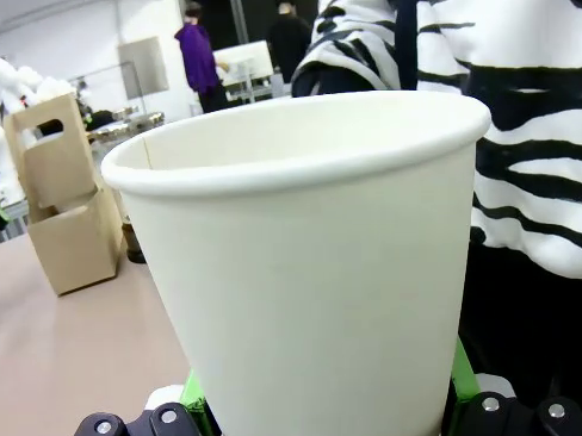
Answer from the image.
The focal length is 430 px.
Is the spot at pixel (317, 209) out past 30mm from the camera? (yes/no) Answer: Yes
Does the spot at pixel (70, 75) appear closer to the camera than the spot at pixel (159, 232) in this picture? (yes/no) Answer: No
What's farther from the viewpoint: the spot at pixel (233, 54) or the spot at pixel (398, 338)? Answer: The spot at pixel (233, 54)
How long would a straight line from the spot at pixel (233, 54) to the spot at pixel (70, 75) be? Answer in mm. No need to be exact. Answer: 2439mm
